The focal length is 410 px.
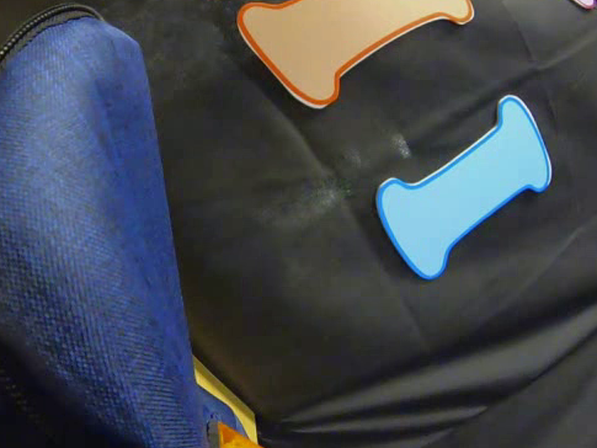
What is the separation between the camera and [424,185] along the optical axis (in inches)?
19.70

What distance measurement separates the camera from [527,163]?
532 millimetres

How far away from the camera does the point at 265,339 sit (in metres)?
0.540

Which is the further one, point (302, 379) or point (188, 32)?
point (302, 379)

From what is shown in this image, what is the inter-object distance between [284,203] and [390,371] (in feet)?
1.233

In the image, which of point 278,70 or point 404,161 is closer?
point 278,70

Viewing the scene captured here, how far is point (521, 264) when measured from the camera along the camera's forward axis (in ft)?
1.955

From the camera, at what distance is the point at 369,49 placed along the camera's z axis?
42.8cm

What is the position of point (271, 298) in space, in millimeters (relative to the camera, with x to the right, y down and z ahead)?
(-34, 112, 518)

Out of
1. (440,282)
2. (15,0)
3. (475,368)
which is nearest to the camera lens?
(15,0)

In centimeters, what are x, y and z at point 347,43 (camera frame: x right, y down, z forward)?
(6.9, -23.9, 42.2)

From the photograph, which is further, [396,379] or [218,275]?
[396,379]

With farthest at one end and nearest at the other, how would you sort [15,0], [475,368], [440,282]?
[475,368]
[440,282]
[15,0]

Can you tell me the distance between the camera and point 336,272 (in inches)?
20.52

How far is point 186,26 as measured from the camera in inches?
15.28

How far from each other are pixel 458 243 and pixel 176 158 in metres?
0.405

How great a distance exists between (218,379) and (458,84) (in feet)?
1.949

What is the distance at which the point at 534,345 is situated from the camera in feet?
2.245

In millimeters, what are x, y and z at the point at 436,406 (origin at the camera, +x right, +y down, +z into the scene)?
(298, 395, 683)

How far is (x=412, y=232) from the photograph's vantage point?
20.52 inches

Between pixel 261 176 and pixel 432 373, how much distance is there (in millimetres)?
497

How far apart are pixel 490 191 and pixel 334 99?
0.893ft

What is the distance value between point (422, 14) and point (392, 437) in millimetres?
833
